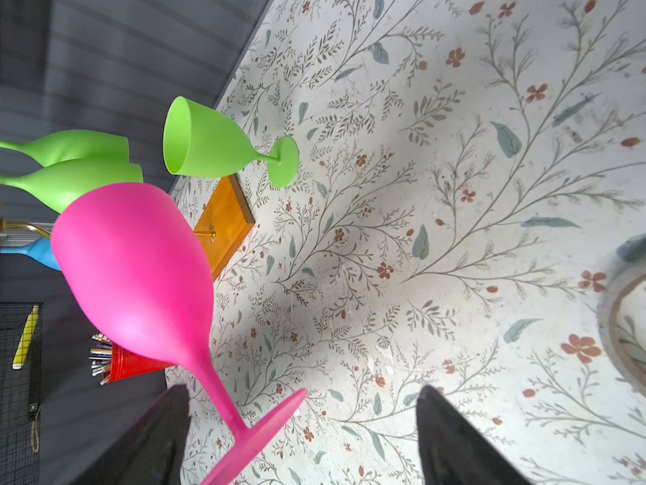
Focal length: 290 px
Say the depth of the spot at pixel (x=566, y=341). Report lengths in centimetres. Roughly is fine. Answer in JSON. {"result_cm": 23}
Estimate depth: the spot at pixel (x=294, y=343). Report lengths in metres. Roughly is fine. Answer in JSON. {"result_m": 0.43}
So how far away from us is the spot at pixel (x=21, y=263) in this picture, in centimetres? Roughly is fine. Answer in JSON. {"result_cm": 69}
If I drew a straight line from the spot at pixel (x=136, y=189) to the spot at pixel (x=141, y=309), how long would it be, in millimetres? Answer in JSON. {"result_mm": 77}
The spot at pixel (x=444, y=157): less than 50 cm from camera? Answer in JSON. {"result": true}
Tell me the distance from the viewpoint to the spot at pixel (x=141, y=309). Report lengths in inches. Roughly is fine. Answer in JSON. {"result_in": 6}
